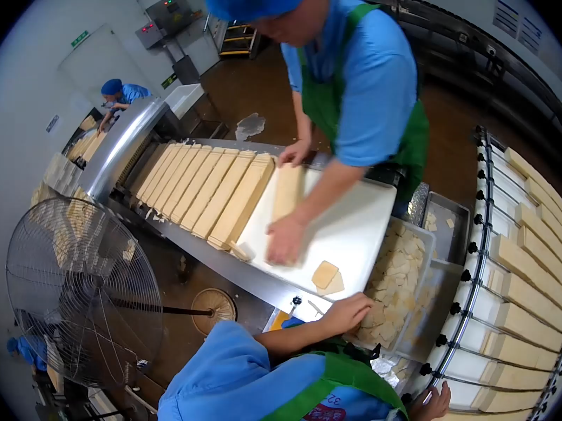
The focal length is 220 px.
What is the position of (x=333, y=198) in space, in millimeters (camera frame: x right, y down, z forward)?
(122, -29, 491)

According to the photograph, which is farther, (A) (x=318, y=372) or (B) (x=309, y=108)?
(B) (x=309, y=108)

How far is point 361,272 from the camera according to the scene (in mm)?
565

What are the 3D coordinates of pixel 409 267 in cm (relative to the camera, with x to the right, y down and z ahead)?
(64.1, 28.0, 91.2)

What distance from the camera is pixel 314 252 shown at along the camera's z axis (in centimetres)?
62.9

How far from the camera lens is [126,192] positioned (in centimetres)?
113.6

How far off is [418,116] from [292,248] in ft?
1.857

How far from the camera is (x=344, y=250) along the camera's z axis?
0.606m

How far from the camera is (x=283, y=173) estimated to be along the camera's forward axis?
0.721m

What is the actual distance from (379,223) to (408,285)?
54.7 centimetres

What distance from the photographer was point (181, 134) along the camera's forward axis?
1.343 m

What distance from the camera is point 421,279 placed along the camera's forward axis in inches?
34.72

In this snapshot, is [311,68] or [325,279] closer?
[311,68]

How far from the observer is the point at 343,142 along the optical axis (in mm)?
423

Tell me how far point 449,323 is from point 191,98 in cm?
234.0

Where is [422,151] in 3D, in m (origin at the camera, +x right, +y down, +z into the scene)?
(0.452, -0.195, 0.566)

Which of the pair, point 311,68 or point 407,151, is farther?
point 407,151

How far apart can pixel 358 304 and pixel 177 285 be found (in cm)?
172.2

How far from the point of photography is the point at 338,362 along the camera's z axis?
9.62 inches

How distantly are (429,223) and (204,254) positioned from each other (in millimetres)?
1539

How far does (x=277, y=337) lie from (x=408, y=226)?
3.025 feet
